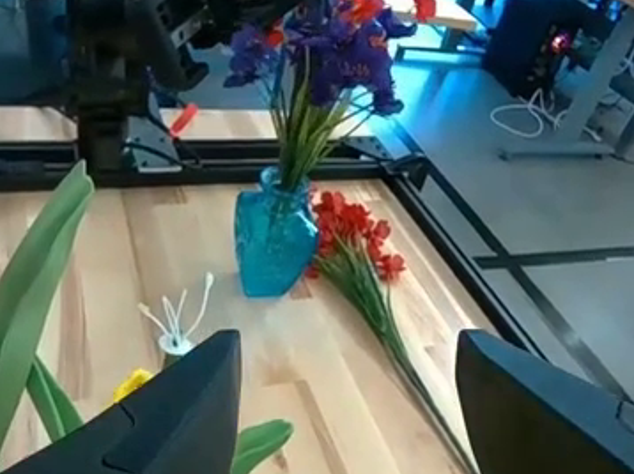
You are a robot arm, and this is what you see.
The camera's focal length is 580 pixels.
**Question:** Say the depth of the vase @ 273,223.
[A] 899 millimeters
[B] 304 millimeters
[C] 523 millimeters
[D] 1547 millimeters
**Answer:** C

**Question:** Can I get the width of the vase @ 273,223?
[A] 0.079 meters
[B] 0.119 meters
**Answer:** A

